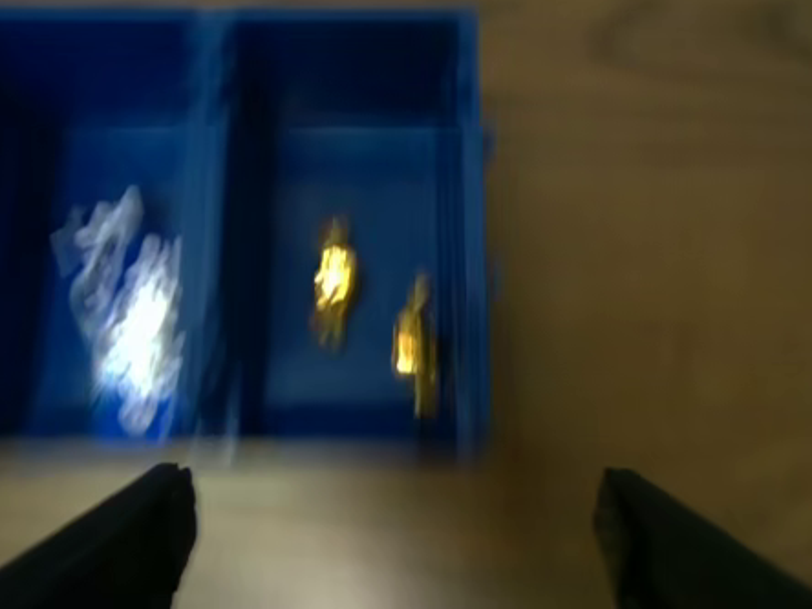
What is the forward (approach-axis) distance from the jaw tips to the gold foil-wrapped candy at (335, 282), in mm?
174 millimeters

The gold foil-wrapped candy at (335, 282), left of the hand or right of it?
Left

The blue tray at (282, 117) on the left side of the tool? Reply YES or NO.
YES

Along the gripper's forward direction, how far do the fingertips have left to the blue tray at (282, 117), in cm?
21.8 centimeters

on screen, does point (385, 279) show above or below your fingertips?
Above

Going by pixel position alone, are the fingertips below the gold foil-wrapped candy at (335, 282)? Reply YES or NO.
YES

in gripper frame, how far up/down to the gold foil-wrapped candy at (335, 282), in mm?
Down 58 millimeters

